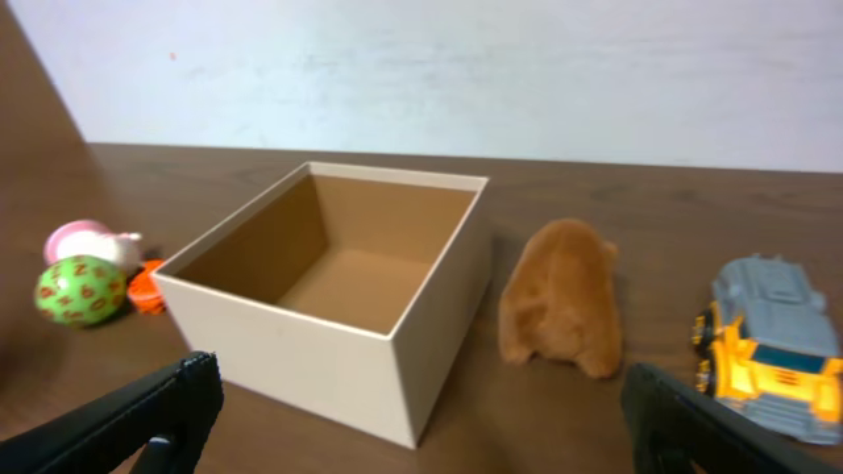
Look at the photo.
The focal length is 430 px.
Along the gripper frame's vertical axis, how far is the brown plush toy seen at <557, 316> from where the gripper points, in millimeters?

Down 95 mm.

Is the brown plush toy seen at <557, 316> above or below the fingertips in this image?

Above.

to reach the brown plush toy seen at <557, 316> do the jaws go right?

Yes.

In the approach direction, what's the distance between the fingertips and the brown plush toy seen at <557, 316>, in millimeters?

163 mm.

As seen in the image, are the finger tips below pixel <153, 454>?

No.

